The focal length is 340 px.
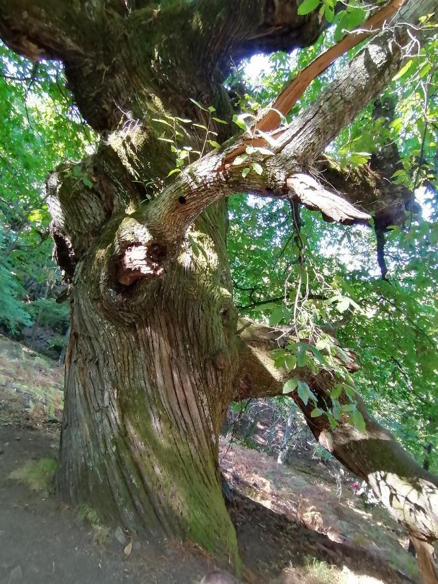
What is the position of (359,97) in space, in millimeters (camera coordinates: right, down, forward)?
(717, -992, 1725)

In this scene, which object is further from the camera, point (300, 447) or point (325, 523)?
point (300, 447)

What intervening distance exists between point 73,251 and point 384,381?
4576mm

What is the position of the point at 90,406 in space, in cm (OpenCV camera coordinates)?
(-88, 79, 233)

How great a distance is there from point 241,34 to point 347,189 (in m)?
2.00

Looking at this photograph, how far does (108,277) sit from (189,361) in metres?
0.86

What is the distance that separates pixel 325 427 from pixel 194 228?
2184mm

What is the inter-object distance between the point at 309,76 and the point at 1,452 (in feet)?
11.0

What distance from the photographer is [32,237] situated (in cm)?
514

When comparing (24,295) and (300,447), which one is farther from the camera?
(300,447)

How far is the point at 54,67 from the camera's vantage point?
441cm

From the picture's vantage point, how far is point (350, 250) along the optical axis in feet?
18.2

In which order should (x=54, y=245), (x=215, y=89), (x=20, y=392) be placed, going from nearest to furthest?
(x=54, y=245)
(x=215, y=89)
(x=20, y=392)

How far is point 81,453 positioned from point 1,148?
16.7 ft

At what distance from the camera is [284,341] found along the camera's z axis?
297 centimetres

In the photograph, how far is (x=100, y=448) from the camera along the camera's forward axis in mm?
2191

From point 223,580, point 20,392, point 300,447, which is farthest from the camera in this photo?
point 300,447

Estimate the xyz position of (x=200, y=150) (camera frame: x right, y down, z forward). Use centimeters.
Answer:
(-18, -138, 331)

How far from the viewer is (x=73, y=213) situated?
2869mm

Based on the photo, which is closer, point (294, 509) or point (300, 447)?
point (294, 509)

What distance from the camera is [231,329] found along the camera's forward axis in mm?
2979

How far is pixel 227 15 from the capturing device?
347cm

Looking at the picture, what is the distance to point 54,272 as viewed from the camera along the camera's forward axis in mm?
7047
